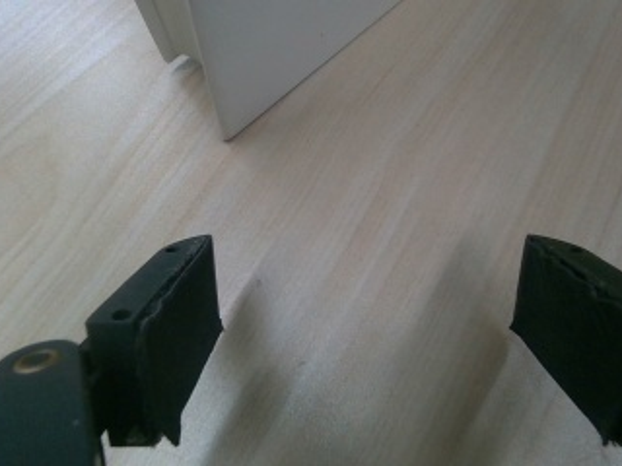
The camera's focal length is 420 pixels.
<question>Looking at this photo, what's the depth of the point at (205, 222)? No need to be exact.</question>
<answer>~127 mm.</answer>
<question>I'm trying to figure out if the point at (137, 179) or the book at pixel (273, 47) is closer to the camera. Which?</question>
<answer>The book at pixel (273, 47).</answer>
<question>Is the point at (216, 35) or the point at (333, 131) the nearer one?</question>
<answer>The point at (216, 35).</answer>
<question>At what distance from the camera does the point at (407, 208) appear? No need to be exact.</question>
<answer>~123 mm.</answer>
